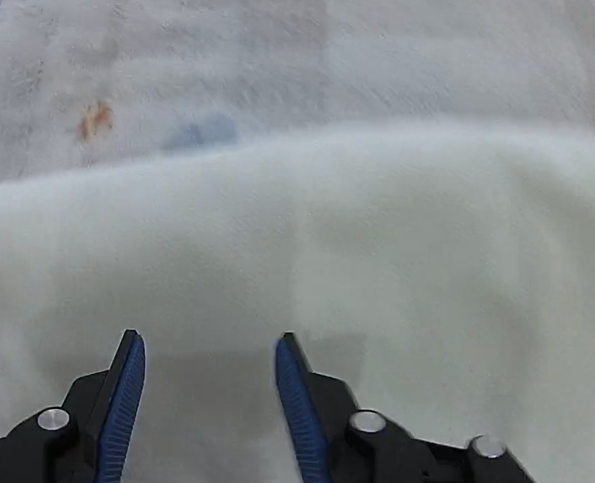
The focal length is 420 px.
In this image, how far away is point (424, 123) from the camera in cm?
19.8

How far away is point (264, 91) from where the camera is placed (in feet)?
0.716

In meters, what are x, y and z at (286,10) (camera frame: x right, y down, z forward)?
(0.000, -0.136, 0.220)

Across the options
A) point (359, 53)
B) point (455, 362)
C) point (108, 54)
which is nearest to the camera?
point (455, 362)

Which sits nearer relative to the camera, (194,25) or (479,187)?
(479,187)

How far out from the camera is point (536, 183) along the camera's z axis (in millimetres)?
175

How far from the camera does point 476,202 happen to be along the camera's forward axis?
17.6 centimetres

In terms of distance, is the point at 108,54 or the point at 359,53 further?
the point at 108,54

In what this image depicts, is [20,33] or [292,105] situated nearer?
[292,105]

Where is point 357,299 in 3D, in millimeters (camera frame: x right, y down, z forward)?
(26, 24, 175)

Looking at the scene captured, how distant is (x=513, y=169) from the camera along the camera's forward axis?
6.98 inches

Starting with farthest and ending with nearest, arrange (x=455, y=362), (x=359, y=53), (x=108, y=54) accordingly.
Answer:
(x=108, y=54) > (x=359, y=53) > (x=455, y=362)

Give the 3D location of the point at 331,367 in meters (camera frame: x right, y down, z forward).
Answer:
(0.016, 0.053, 0.172)

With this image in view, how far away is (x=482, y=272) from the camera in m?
0.175

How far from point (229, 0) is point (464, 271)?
20.7 cm

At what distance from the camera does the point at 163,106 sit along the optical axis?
0.760 ft

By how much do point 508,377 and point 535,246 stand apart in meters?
0.060

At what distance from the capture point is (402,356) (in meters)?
0.175

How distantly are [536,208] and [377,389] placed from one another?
0.363ft

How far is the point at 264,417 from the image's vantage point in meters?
0.173

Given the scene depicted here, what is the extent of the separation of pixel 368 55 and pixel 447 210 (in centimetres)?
9.4

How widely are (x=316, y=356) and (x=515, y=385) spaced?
101 mm

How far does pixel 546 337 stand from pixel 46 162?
0.323 meters
